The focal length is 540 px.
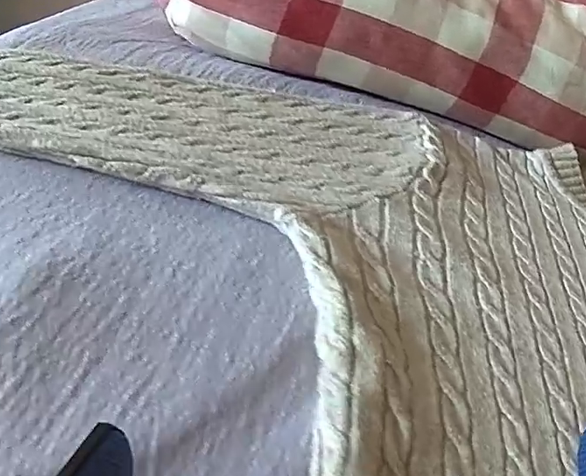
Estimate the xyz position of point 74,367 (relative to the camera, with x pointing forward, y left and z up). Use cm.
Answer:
(16.2, 7.2, -4.0)

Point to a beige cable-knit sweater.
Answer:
(536, 409)

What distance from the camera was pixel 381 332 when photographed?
19.3 cm

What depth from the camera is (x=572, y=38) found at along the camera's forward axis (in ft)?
1.067

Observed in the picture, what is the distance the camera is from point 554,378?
0.655ft

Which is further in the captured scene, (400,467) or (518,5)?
(518,5)

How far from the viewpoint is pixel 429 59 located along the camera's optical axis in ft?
1.122

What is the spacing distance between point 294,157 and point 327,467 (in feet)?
0.576

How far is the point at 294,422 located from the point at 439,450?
0.048 m

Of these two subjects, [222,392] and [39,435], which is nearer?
[39,435]

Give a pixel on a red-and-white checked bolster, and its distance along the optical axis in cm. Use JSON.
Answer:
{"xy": [413, 6], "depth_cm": 32.8}

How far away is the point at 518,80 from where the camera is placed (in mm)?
342

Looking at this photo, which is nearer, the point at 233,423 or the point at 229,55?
the point at 233,423

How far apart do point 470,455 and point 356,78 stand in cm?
27.2

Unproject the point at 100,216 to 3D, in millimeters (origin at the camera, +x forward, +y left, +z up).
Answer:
(222, 83, 10)

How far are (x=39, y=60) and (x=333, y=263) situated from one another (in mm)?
240

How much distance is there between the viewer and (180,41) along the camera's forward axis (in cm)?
39.3

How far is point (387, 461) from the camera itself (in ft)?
0.497

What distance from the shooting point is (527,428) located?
0.578ft
